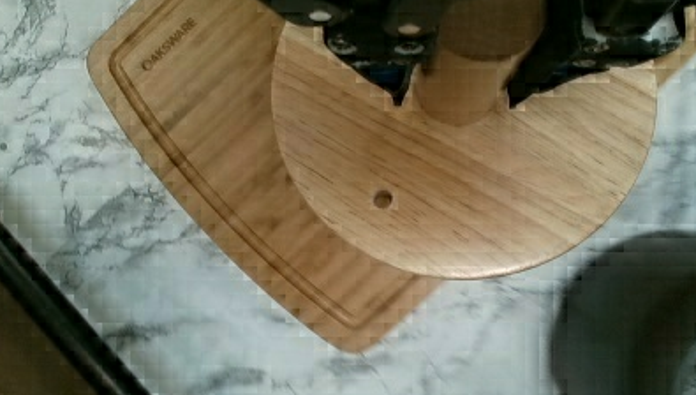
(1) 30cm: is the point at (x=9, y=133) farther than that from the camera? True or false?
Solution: True
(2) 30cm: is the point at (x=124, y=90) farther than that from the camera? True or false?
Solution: True
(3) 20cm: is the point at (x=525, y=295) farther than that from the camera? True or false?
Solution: True
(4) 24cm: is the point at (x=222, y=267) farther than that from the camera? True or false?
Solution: True
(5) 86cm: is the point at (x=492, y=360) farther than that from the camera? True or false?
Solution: False
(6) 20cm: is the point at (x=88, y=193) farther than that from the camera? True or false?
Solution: True
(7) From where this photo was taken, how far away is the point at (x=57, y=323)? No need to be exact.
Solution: About 33cm
